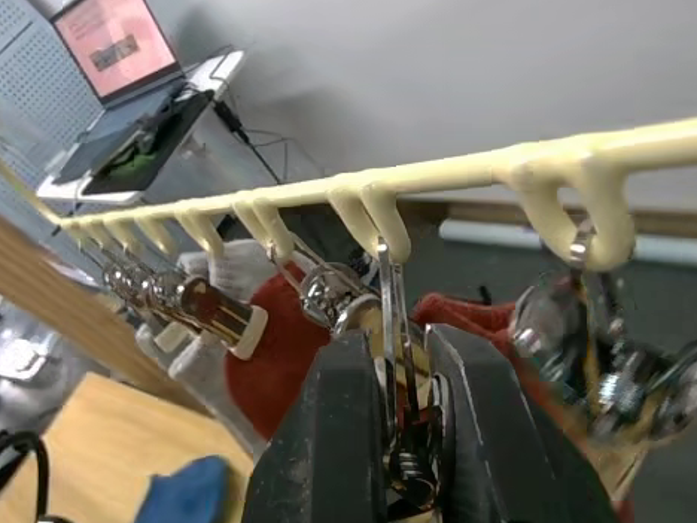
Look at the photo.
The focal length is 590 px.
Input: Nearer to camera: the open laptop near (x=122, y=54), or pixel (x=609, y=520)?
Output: Pixel (x=609, y=520).
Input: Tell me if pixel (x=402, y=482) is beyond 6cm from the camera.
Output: Yes.
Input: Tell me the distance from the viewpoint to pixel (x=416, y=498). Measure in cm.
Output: About 8.1cm.
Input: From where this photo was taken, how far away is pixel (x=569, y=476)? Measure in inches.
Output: About 2.5in.
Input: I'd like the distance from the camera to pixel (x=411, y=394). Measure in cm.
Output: About 9.0cm.
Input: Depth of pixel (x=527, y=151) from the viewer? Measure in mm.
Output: About 80mm.
